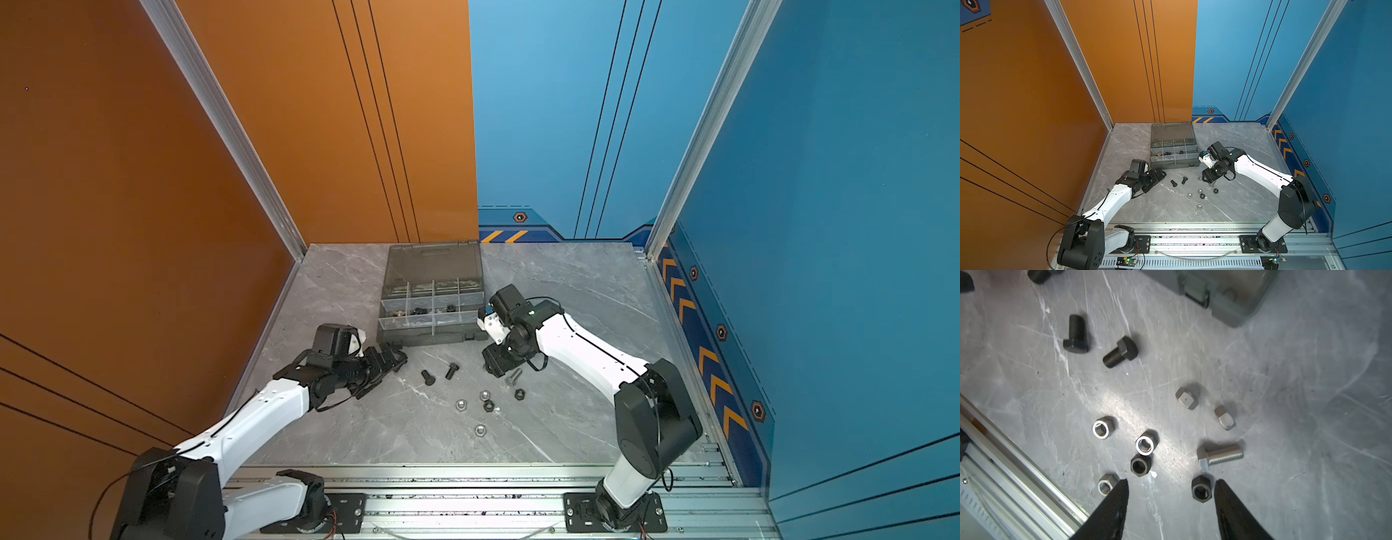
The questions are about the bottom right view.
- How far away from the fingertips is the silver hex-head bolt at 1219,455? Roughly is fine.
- About 9 centimeters.
